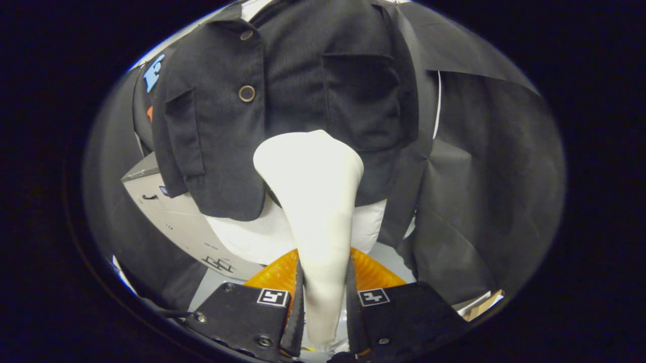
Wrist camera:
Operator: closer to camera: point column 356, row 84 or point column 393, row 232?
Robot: point column 356, row 84
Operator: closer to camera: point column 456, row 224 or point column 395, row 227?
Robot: point column 456, row 224
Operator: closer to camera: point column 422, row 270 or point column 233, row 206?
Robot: point column 233, row 206
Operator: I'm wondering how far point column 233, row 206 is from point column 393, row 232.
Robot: about 1092 mm
